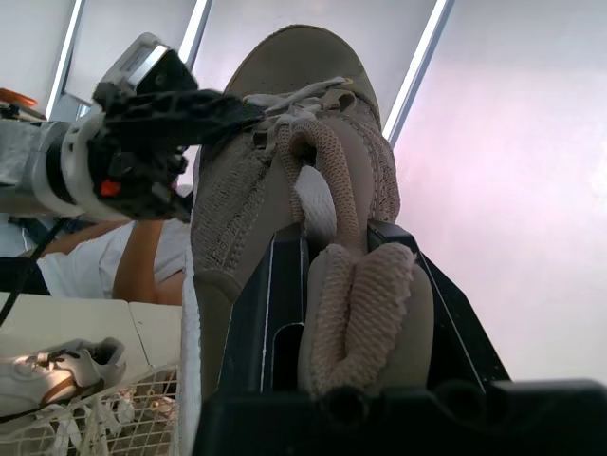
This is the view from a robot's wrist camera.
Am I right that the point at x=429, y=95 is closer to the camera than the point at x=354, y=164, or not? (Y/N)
N
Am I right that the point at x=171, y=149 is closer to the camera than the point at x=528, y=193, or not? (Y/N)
Y
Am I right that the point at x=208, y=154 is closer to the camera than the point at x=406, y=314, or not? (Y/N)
N
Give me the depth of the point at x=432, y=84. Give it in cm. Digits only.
99.3
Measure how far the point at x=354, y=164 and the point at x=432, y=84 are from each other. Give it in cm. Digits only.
102.6
